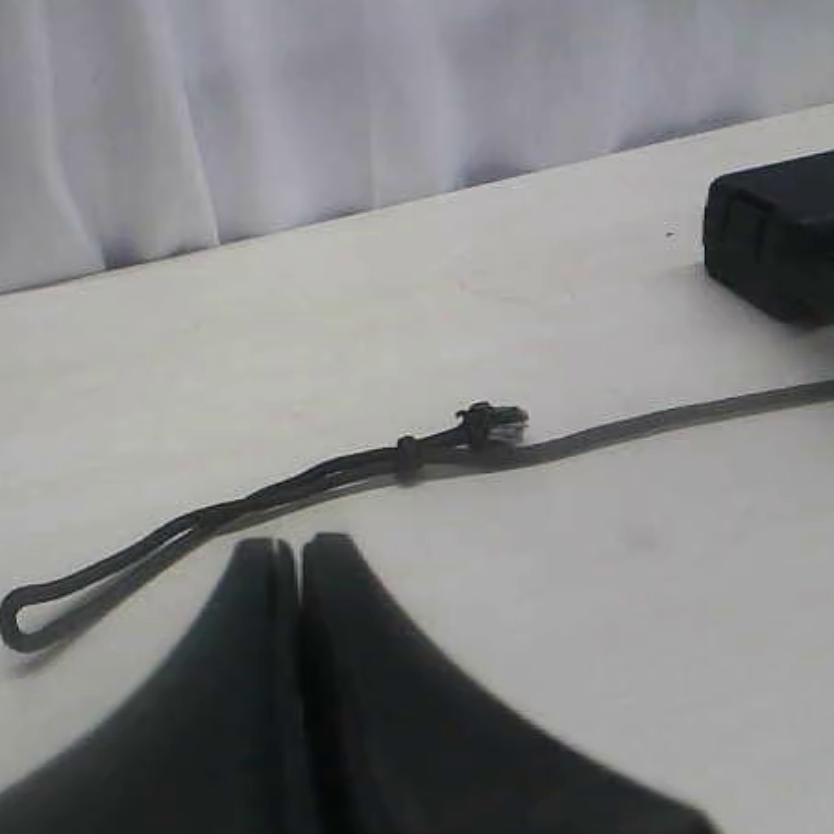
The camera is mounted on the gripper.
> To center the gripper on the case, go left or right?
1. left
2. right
2. right
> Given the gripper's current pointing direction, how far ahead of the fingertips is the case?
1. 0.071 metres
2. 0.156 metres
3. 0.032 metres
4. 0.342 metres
4. 0.342 metres
